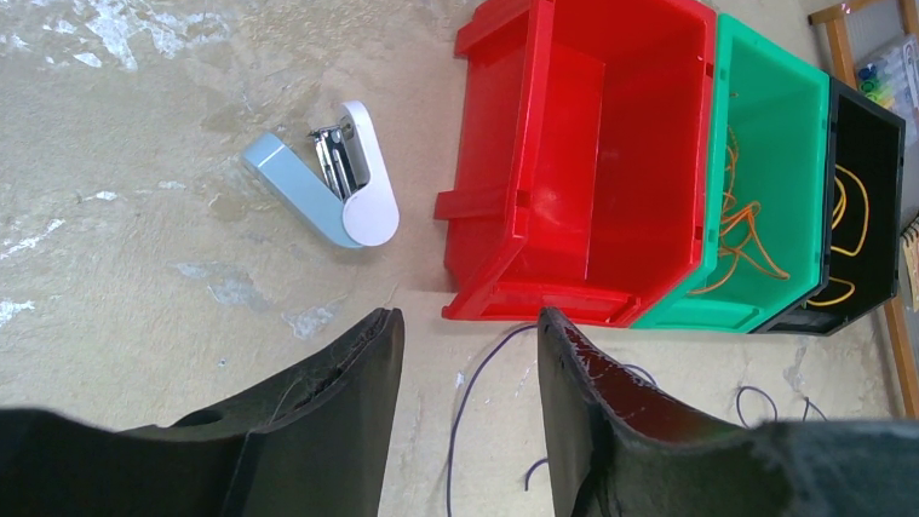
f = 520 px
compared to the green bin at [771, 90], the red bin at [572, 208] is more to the left in this shot.
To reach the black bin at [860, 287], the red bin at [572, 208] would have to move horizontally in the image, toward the right.
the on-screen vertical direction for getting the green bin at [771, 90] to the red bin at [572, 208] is down
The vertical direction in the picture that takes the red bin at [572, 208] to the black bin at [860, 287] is down.
